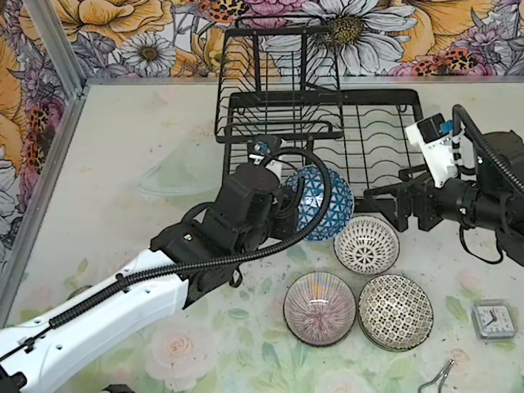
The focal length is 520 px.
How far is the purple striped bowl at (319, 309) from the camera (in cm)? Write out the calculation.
Edges: (286, 293), (352, 325)
True size ≈ 11.6 cm
Size in pixels = √((352 - 286)² + (325 - 293)²) = 73 px
Depth = focal length · true size / size in pixels = 520 · 11.6 / 73 = 82.6 cm
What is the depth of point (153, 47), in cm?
120.8
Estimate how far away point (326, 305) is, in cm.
86.9
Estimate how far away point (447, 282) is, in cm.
92.5
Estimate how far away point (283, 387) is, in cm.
81.1
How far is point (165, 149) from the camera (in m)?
1.120
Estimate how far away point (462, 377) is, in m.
0.827
